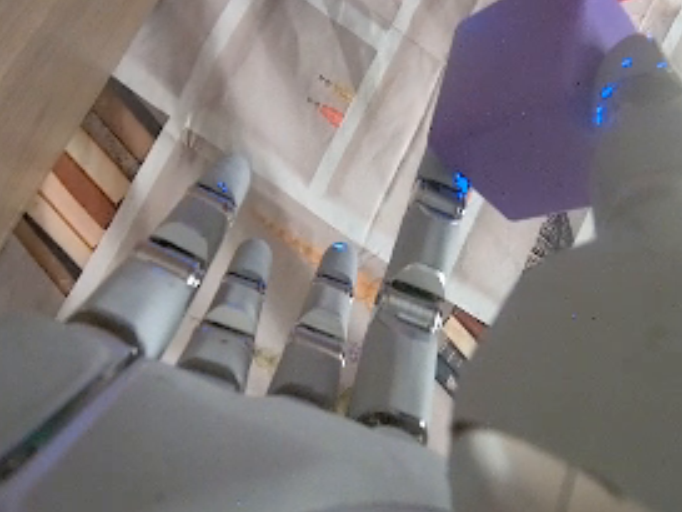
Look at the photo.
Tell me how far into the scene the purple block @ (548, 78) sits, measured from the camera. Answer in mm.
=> Around 117 millimeters
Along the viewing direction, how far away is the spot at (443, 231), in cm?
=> Around 14.7 centimeters
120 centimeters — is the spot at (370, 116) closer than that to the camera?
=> Yep
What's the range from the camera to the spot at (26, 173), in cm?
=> Around 45.7 centimeters
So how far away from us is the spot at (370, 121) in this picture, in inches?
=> Around 22.9 inches
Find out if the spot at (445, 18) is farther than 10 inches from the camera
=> Yep
